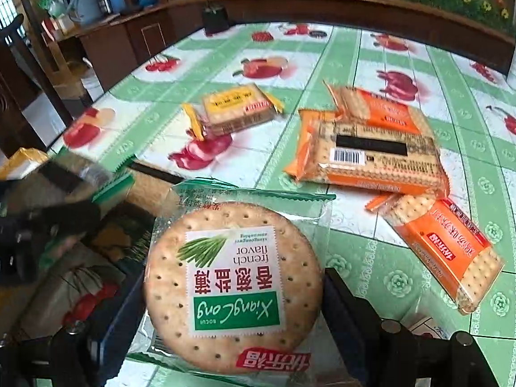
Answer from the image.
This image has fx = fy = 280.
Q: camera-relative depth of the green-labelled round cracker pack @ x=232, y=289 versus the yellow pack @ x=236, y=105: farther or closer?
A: closer
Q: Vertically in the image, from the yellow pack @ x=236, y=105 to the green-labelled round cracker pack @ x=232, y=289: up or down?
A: down
